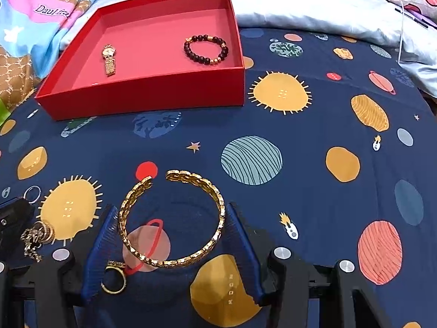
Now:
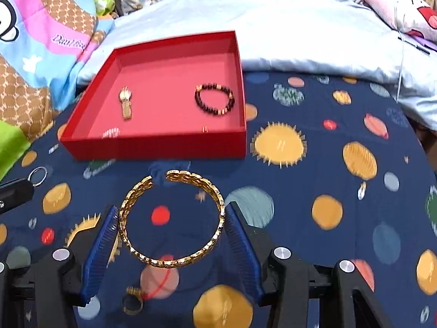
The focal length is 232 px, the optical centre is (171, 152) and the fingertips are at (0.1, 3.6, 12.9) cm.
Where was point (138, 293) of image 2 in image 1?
[120, 267]
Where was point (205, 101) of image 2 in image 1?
[195, 51]
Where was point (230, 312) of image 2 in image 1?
[237, 289]
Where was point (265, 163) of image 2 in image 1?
[266, 110]
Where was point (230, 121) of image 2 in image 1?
[224, 66]
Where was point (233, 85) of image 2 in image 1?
[225, 35]
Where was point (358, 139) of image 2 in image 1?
[365, 92]
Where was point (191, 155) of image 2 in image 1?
[182, 105]
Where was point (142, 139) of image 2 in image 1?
[126, 86]
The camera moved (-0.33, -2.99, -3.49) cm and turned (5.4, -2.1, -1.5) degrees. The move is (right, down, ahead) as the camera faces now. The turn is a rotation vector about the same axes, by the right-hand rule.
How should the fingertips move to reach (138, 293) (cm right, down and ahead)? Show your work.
Same point in image 1: (120, 267)
Lens distortion: significant, but it mostly cancels in the depth
With the camera's turn undone = (120, 267) rotated by (-5.4, 2.1, 1.5) degrees = (123, 293)
Disparity in x = 123 - 138 = -15 px
Pixels from centre = 123 - 171 = -48 px
Depth = (focal length × move right - pixels from centre × move ahead) / disparity = (232 × (-0.33) - (-48) × (-3.49)) / (-15) = (-76.56 - 167.52) / (-15) = -244.08 / (-15) = 16.3 cm
Right of the camera ≈ -2.8 cm
Down from the camera ≈ 11.6 cm
From the fingertips = (right, down, depth) - fingertips = (-2.8, 11.6, 16.3) - (0.1, 3.6, 12.9) = (-2.9, 8.0, 3.4) cm
If I closed now, would that point be between the fingertips? no
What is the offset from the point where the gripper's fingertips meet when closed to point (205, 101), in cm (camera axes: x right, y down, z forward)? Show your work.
Same point in image 1: (195, 51)
Lens distortion: too large to triangulate
Estimated depth ≈ 33.0 cm
Right of the camera ≈ 4.8 cm
Down from the camera ≈ -7.4 cm
From the fingertips = (right, down, depth) - fingertips = (4.8, -7.4, 33.0) - (0.1, 3.6, 12.9) = (4.7, -11.0, 20.1) cm
If I closed now, would that point be between the fingertips? no
